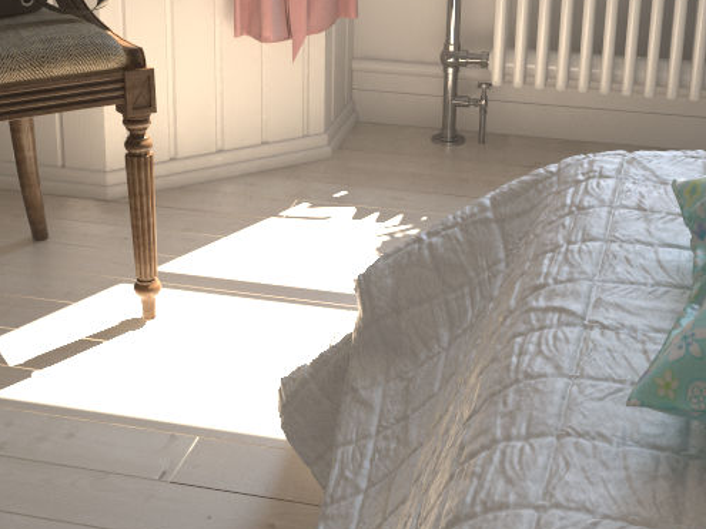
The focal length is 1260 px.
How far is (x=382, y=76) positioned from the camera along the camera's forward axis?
3002 millimetres

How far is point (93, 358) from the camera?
1.95 metres

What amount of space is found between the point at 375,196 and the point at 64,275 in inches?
27.2

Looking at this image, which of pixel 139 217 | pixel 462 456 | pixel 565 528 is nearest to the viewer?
pixel 565 528

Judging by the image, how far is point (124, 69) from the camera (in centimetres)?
192

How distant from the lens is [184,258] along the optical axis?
229cm

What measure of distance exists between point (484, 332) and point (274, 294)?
104 centimetres

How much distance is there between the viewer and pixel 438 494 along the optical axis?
0.88 metres

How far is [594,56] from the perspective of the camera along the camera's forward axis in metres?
2.77

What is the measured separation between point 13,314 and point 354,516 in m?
1.08

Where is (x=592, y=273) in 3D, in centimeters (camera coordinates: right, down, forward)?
(20, 1, 105)

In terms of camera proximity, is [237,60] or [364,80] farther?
[364,80]

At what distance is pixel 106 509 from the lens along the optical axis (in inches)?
62.8

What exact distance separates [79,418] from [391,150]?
127 centimetres

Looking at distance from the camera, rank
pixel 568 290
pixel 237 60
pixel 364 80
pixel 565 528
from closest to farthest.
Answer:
pixel 565 528
pixel 568 290
pixel 237 60
pixel 364 80

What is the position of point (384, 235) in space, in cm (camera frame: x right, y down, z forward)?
(6, -6, 241)

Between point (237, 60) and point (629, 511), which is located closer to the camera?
point (629, 511)

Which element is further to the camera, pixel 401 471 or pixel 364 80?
pixel 364 80

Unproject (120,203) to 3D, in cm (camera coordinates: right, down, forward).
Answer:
(-47, -12, 254)

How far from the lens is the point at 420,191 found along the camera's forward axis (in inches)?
103

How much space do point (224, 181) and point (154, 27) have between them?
37cm

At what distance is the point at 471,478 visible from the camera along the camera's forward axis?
816 mm

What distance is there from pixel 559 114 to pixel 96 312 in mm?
1316
